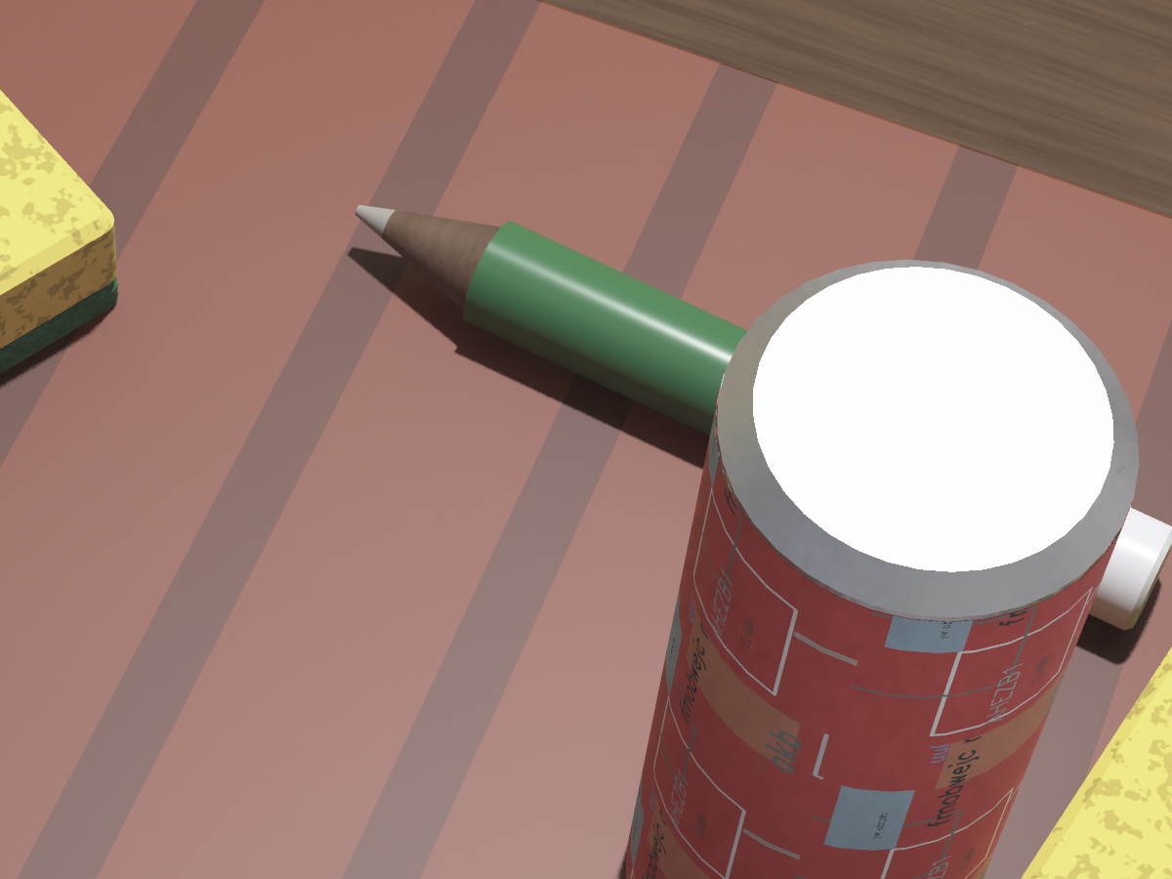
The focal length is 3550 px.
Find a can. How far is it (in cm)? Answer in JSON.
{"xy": [881, 579], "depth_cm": 42.7}
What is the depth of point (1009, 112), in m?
1.440
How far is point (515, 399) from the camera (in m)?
0.596
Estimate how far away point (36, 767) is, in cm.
55.2
